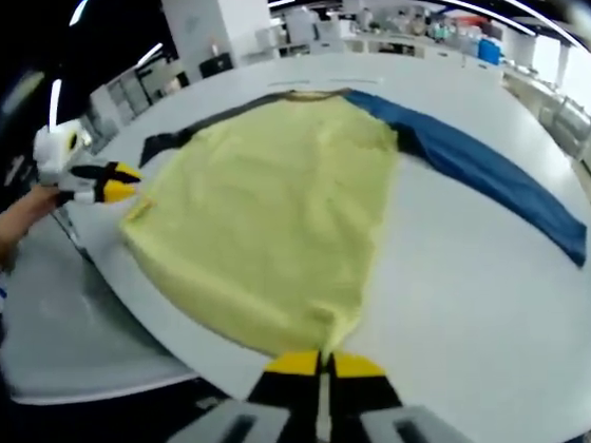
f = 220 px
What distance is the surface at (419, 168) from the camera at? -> I'd say 8.0 inches.
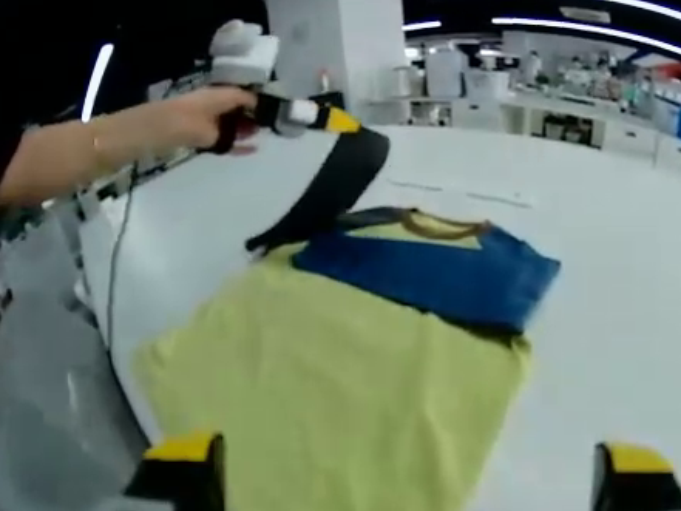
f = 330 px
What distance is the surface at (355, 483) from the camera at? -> I'd say 6.9 inches.
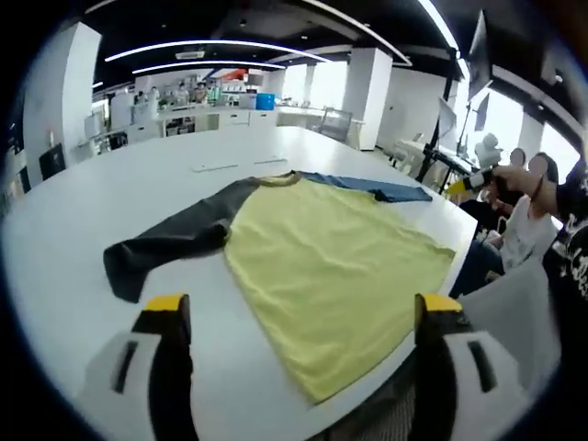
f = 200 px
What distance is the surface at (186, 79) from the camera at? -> I'd say 167.3 inches.
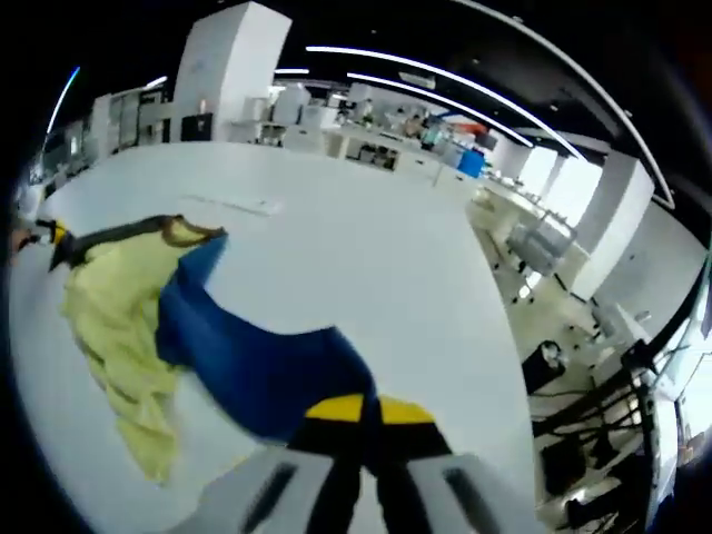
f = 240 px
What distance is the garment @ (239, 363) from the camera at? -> I'd say 7.0 inches.
